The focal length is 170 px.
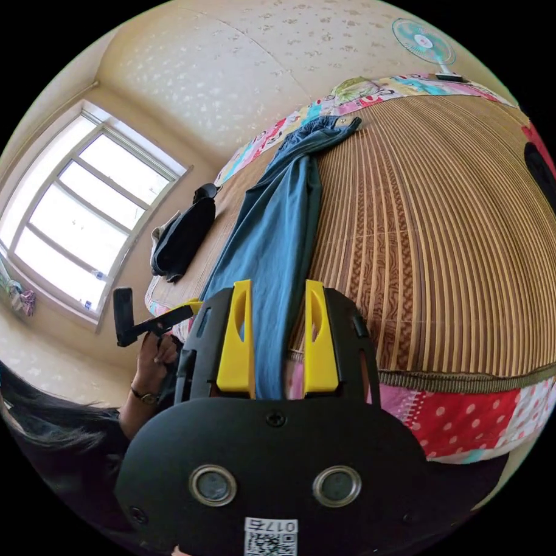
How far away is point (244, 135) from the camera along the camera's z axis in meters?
1.329

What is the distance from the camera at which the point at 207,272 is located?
0.442 m

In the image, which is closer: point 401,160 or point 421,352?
point 421,352

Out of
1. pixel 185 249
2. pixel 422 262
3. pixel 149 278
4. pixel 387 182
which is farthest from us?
pixel 149 278

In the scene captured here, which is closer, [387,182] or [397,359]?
[397,359]

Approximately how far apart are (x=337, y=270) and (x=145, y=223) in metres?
1.814

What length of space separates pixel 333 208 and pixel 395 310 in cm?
18.0

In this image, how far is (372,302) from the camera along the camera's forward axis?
5.59 inches

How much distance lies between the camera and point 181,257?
0.581 m

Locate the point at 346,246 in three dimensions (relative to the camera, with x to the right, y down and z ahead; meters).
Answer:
(0.083, -0.039, 0.195)

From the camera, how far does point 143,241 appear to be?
1295mm

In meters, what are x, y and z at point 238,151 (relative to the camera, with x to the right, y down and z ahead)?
(-0.392, -1.267, 1.418)

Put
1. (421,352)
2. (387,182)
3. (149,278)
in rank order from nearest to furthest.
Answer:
(421,352)
(387,182)
(149,278)

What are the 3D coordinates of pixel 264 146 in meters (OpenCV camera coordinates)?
(-0.080, -0.800, 0.860)

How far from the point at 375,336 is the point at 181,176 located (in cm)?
212.7

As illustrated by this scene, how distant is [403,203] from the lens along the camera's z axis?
0.549 feet

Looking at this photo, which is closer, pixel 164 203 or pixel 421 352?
pixel 421 352

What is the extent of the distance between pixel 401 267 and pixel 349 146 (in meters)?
0.353

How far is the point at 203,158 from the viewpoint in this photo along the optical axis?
1.650 meters

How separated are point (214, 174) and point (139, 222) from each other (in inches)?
39.82

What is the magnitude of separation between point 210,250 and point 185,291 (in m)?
0.151

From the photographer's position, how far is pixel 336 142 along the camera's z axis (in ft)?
1.153

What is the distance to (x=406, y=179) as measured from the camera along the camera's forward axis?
0.590 feet
